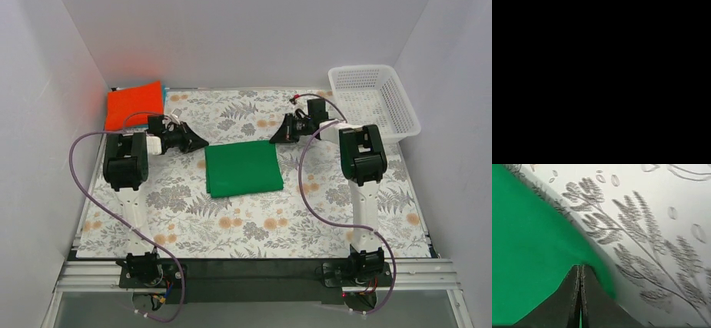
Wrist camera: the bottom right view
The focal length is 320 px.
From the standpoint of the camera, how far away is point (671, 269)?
0.126 meters

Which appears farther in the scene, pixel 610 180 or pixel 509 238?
pixel 509 238

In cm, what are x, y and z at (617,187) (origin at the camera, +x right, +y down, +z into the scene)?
(0.7, -2.6, 14.4)

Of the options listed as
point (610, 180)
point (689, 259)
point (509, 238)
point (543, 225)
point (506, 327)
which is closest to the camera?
point (506, 327)

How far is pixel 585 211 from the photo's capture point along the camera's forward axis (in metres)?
0.163

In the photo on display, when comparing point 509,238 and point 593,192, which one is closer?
point 593,192

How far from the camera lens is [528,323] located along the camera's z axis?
0.081 meters

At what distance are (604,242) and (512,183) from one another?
89 mm

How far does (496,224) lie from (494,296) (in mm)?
51

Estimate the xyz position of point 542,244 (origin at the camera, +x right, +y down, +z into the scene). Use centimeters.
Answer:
(-3.3, -0.1, 17.6)

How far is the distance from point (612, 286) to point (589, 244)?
0.025 metres

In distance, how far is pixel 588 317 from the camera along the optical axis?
3.41 inches

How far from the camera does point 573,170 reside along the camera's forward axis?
16.8cm

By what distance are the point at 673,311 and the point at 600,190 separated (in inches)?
2.54

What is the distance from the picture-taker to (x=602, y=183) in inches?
5.96

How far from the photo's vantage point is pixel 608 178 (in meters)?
0.148

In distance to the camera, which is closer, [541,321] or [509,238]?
[541,321]

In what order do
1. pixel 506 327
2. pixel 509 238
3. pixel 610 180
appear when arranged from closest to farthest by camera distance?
pixel 506 327 < pixel 610 180 < pixel 509 238

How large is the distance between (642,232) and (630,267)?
0.017m

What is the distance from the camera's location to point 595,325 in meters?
0.080

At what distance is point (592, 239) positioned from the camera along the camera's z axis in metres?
0.161

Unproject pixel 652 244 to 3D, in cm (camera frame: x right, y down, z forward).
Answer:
(2.1, -0.1, 13.2)

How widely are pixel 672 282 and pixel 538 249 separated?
83mm
